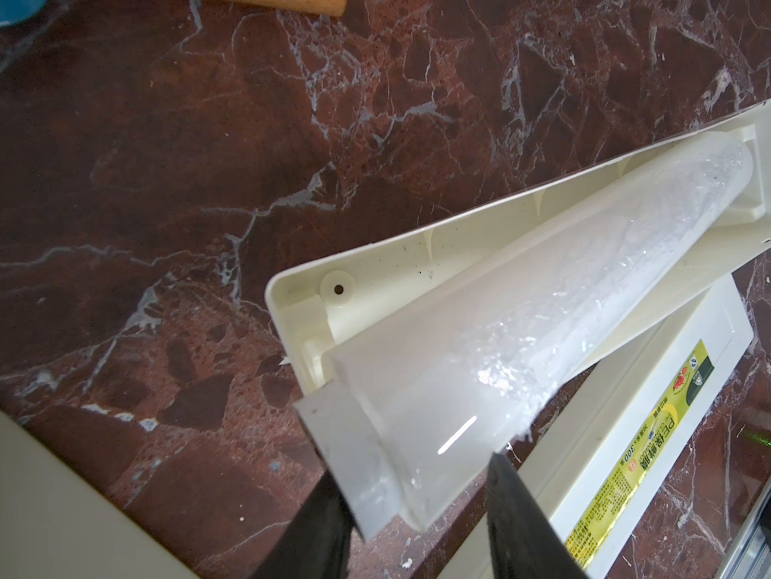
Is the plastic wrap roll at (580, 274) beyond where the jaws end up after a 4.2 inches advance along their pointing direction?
no
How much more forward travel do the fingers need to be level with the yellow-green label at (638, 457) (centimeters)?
8.9 centimeters
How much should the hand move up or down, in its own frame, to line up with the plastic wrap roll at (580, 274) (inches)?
up: 1.5 inches
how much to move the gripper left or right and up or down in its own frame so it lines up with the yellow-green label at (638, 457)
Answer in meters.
right: 0.152 meters, down: 0.112 meters
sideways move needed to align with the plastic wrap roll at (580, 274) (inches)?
right: 2.3 inches
